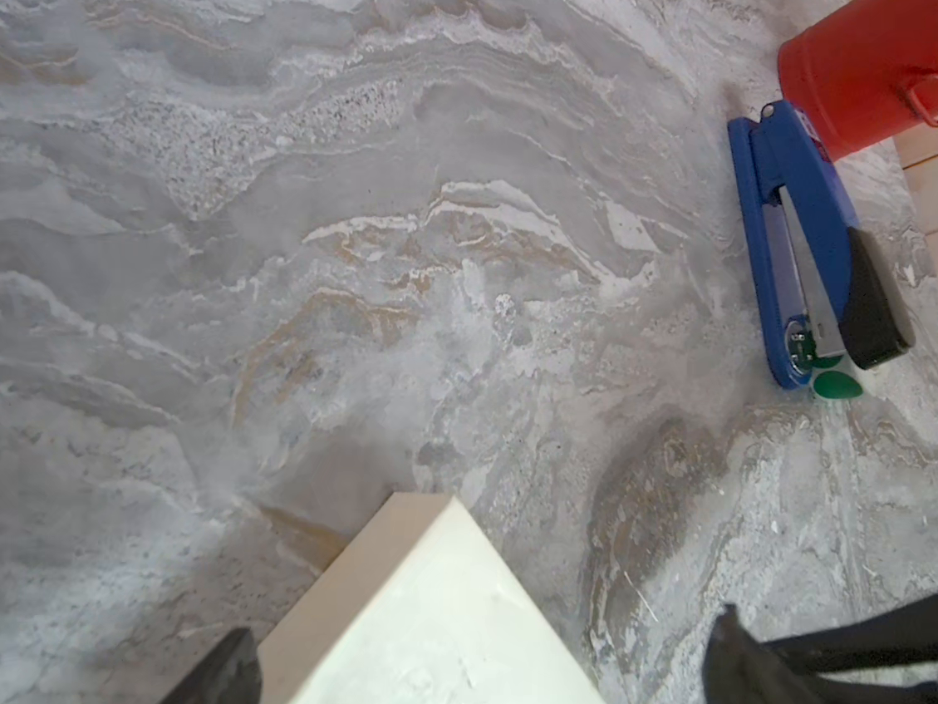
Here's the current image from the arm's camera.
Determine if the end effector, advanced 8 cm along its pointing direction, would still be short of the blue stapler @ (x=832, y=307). Yes.
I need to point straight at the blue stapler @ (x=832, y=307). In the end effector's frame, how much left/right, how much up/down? Right: 185 mm and down: 36 mm.
